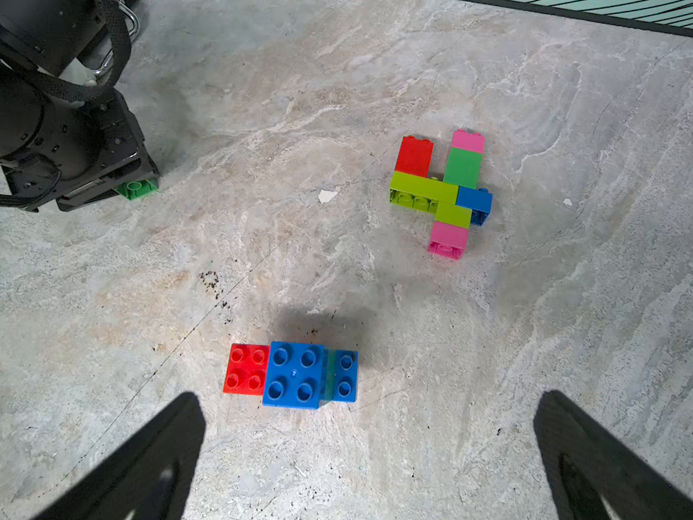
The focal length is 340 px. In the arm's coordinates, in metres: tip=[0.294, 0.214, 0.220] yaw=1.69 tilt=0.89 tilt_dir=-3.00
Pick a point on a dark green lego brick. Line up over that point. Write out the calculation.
Dark green lego brick: at (461, 173)
Going straight down, the gripper lands at: (372, 393)
Offset right in the picture ≈ 0.091 m
Offset up in the picture ≈ 0.187 m
Picture right, in the arm's axes = (cos(yaw), sin(yaw)) = (cos(1.69), sin(1.69)) = (-0.119, 0.993)
Picture up, in the arm's axes = (-sin(yaw), cos(yaw)) = (-0.993, -0.119)
Move = offset right × picture right + offset up × picture up = 0.091 × (-0.119, 0.993) + 0.187 × (-0.993, -0.119) = (-0.197, 0.068) m
New position = tip + move = (0.294, 0.214) + (-0.197, 0.068) = (0.097, 0.282) m
Length of the move = √((-0.197)² + 0.068²) = 0.208 m
Lined up before the move (within 0.02 m)? 0.208 ≥ 0.02, so no
